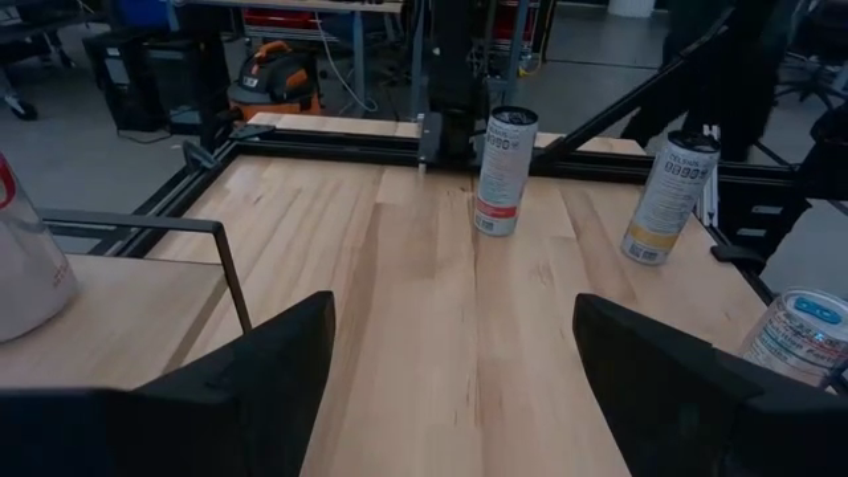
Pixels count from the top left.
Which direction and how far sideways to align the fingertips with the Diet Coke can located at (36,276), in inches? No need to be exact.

8 inches left, roughly.

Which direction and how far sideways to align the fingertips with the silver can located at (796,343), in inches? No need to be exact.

9 inches right, roughly.

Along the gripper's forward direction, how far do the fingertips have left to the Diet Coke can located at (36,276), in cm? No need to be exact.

10 centimetres.

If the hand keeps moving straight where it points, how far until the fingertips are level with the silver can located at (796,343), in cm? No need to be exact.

15 centimetres or so.

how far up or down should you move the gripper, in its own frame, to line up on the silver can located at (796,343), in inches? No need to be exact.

Move the gripper 4 inches down.

